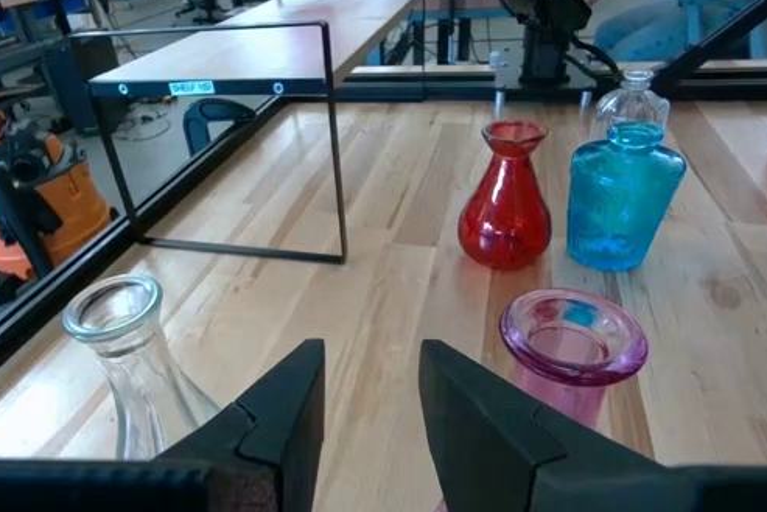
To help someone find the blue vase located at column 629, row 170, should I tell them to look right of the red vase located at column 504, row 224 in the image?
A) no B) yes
B

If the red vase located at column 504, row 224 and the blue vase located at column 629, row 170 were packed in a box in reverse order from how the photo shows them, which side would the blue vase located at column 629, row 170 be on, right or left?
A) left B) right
A

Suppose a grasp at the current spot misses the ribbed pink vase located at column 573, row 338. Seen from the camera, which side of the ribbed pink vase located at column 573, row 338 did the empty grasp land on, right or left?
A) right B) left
B

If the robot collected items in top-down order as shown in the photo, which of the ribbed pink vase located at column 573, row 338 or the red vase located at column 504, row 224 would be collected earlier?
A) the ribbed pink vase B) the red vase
B

